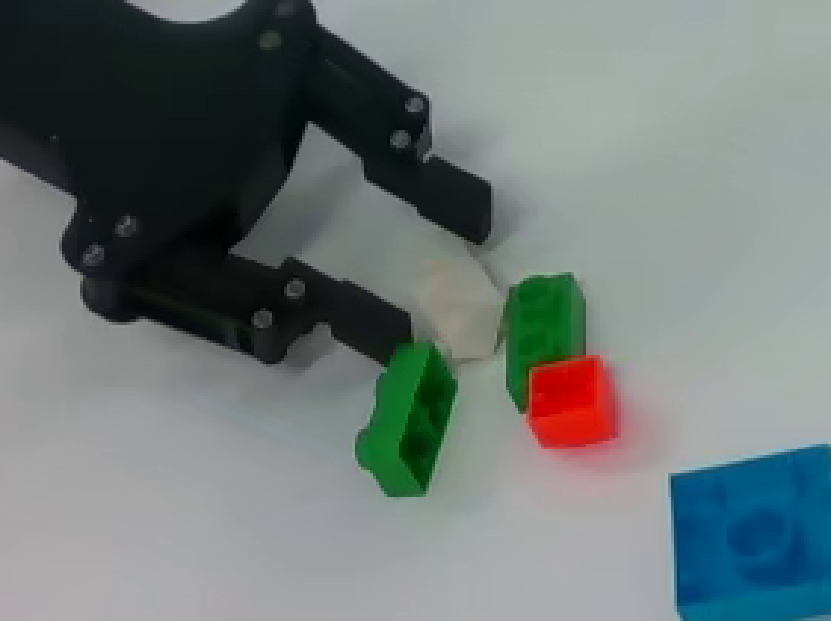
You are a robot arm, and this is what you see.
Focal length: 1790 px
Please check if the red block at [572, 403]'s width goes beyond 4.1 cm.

No

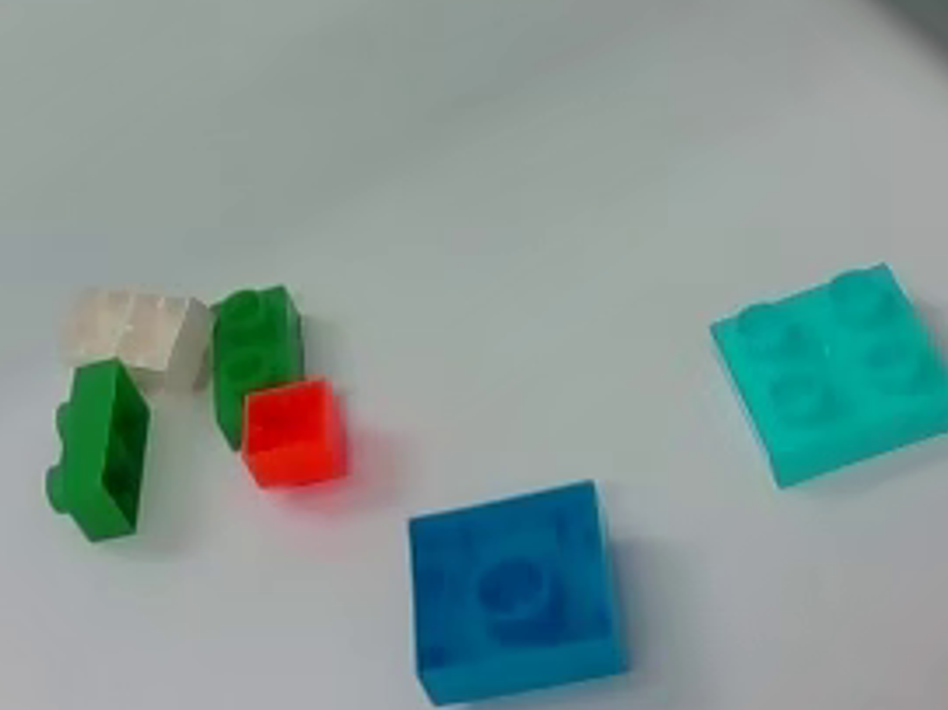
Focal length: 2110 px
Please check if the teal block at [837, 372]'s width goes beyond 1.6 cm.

Yes

